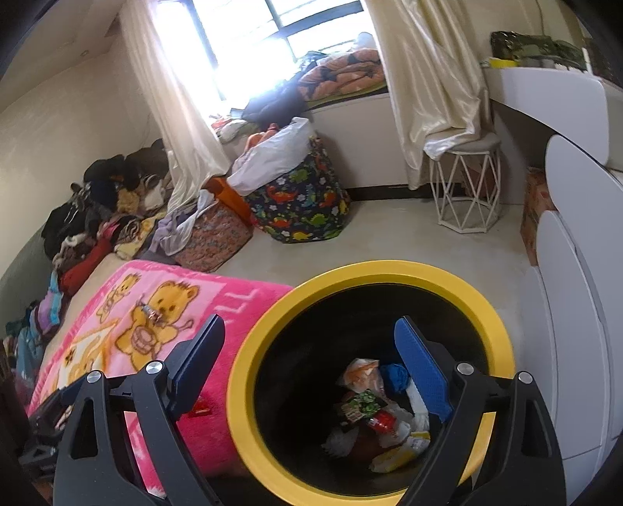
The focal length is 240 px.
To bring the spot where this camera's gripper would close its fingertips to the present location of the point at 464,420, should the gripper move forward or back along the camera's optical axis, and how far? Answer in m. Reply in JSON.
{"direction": "back", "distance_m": 0.085}

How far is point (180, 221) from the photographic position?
4.260ft

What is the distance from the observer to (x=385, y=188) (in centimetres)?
135.7

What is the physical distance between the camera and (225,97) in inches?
79.01

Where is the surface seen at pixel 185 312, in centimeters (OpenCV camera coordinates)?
(-22.1, 10.1, 37.5)

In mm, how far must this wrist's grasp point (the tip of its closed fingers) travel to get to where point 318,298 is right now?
160

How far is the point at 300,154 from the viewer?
103.9 cm

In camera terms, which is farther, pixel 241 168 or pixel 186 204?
pixel 186 204

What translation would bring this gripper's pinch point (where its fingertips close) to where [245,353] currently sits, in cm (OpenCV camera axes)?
(-7.1, 7.1, 11.0)

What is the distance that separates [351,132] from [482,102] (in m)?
0.743

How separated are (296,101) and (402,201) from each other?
0.854 meters

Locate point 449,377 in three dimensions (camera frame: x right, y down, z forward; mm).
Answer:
(49, 43, 65)

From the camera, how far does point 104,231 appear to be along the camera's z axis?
49.88 inches

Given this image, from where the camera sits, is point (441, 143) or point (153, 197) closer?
point (441, 143)

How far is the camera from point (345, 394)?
1.124 ft

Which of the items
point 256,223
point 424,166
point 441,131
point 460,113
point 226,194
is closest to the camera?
point 460,113

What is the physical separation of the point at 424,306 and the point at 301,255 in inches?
40.94

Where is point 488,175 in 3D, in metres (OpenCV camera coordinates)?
(0.797, -0.357, 0.800)

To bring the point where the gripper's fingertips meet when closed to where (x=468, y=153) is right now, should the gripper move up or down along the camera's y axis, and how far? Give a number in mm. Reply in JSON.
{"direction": "up", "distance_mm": 428}

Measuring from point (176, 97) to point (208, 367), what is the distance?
1950 millimetres

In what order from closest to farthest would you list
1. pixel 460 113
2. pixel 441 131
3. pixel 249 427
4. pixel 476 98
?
1. pixel 249 427
2. pixel 476 98
3. pixel 460 113
4. pixel 441 131

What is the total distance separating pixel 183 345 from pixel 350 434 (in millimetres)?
311

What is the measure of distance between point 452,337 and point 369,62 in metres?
1.271

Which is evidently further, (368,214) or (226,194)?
(226,194)

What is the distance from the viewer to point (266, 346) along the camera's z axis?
0.254 metres

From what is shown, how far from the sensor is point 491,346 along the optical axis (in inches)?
6.00

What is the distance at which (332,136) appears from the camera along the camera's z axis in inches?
49.90
